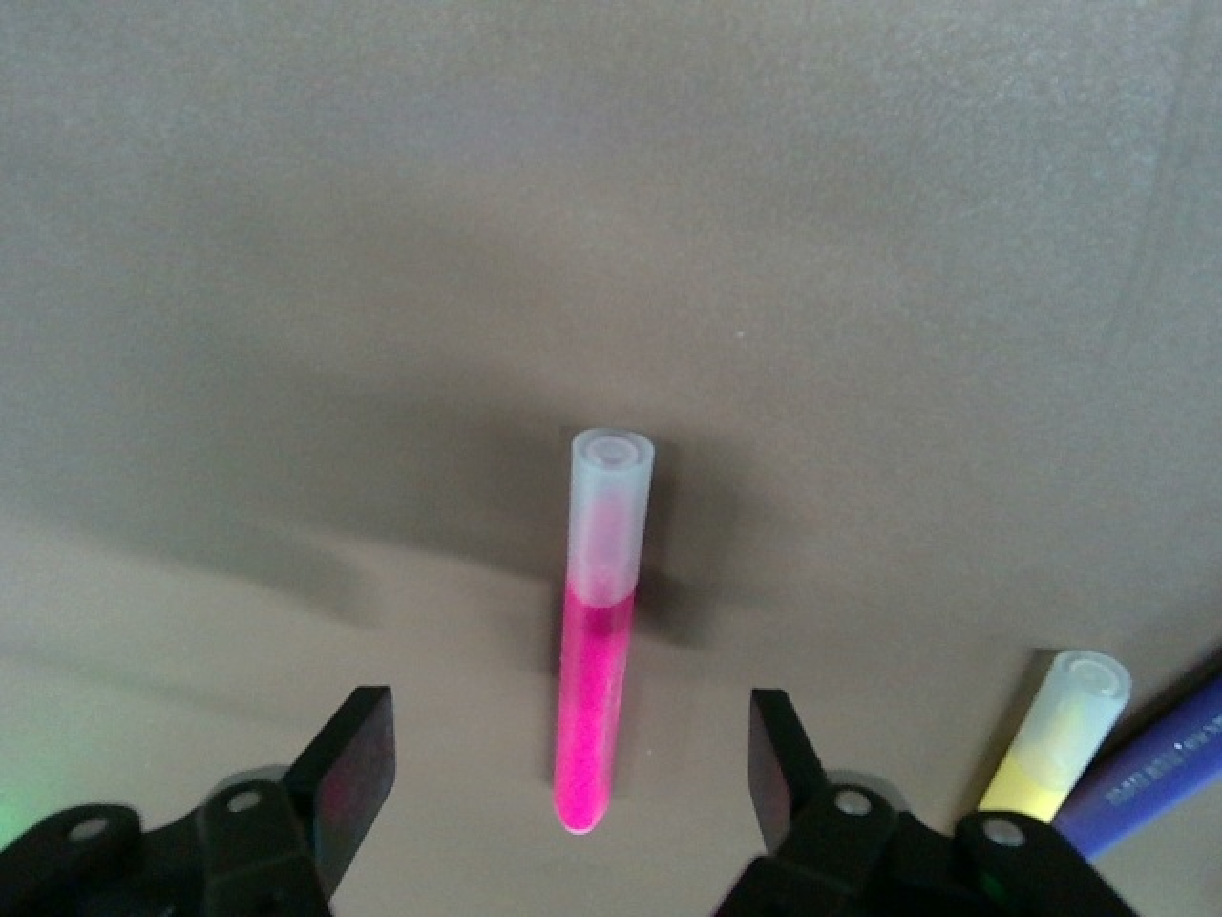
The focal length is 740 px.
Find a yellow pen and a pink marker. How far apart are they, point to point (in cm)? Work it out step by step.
Yellow pen: pixel (1056, 736), depth ≈ 16.9 cm
Pink marker: pixel (596, 669), depth ≈ 17.0 cm
Offset across the image ≈ 10.7 cm
Depth offset = 17.0 - 16.9 = 0.1 cm
Distance = √(offset across the image² + depth offset²) = √(10.7² + 0.1²) = 10.7 cm
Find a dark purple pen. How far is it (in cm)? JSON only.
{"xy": [1165, 755], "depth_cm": 17.0}
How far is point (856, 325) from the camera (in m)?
0.125
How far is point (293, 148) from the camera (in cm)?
11.7
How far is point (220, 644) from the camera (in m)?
0.194
